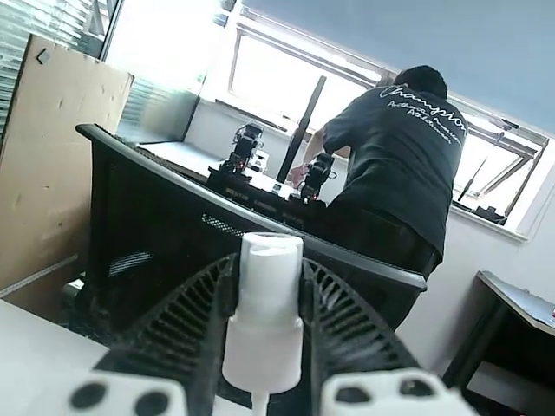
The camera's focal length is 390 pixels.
Q: Give me the range from the camera to pixel (450, 35).
A: approx. 7.2 ft
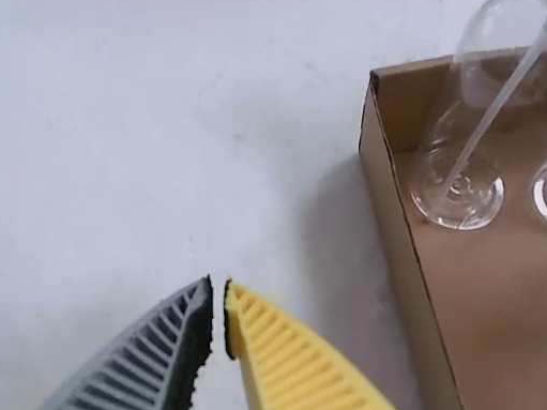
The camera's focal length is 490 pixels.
Q: Give me the range from the camera to pixel (103, 263).
A: approx. 0.7 ft
